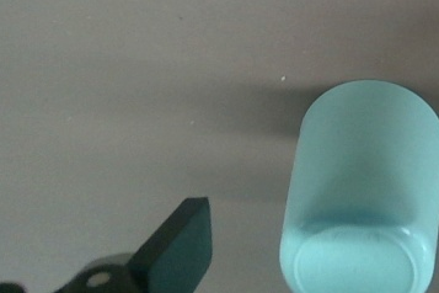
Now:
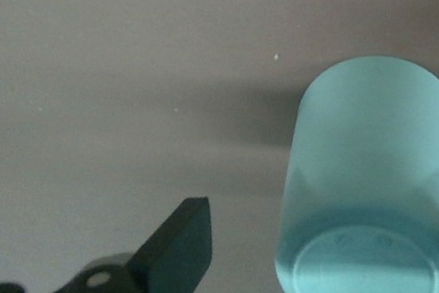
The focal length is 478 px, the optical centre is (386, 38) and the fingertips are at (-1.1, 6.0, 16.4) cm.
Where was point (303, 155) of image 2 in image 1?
[305, 165]
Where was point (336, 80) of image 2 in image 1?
[335, 101]
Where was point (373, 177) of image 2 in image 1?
[365, 186]
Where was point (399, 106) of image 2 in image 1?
[390, 126]
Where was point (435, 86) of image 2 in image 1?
[423, 107]
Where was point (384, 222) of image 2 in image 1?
[373, 223]
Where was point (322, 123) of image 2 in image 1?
[322, 140]
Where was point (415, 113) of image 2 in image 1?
[403, 132]
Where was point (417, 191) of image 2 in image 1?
[403, 198]
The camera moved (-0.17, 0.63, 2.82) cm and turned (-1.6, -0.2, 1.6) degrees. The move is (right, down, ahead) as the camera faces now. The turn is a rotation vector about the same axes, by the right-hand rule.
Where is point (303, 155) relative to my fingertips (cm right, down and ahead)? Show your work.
In image 1: (305, 165)
Lens distortion: small
Without the rotation = (305, 165) rotated by (1.6, 0.2, -1.6) degrees = (311, 153)
Parallax in x = 311 - 303 = 8 px, too small to triangulate
Depth: about 17.0 cm
Right of the camera = (x - centre x) * depth / focal length = (303 - 386) * 17.0 / 478 = -3.0 cm
Down from the camera = (y - centre y) * depth / focal length = (155 - 38) * 17.0 / 478 = 4.2 cm
From the fingertips = (right, down, depth) - fingertips = (-3.0, 4.2, 17.0) - (-1.1, 6.0, 16.4) = (-1.9, -1.8, 0.6) cm
Between the fingers? maybe
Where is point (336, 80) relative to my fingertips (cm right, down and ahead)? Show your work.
In image 1: (335, 101)
Lens distortion: small
Without the rotation = (335, 101) rotated by (1.6, 0.2, -1.6) degrees = (338, 89)
Parallax in y = 89 - 80 = 9 px, too small to triangulate
Depth: about 20.0 cm
Right of the camera = (x - centre x) * depth / focal length = (336 - 386) * 20.0 / 478 = -2.1 cm
Down from the camera = (y - centre y) * depth / focal length = (80 - 38) * 20.0 / 478 = 1.8 cm
From the fingertips = (right, down, depth) - fingertips = (-2.1, 1.8, 20.0) - (-1.1, 6.0, 16.4) = (-1.0, -4.2, 3.6) cm
Between the fingers? no
